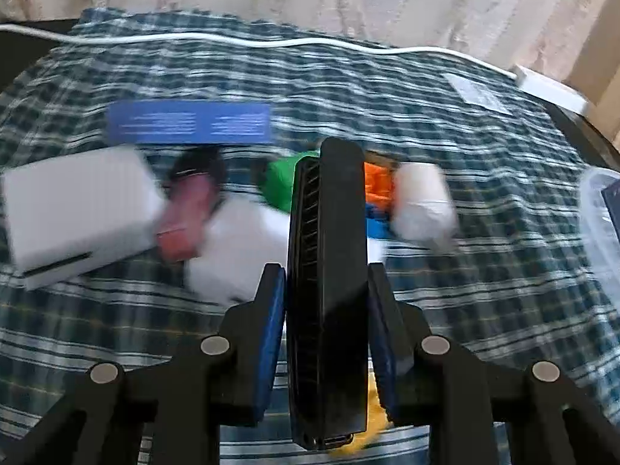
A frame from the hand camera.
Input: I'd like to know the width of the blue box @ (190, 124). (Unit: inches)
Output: 1.0 inches.
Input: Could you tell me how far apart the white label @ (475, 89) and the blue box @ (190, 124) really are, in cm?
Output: 39.3 centimeters.
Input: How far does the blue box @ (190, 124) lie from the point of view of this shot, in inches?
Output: 8.1 inches.
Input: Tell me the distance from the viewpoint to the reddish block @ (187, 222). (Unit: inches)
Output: 6.4 inches.
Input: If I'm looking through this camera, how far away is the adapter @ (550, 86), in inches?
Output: 20.6 inches.
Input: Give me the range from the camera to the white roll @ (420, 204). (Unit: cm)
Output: 21.1 centimeters.
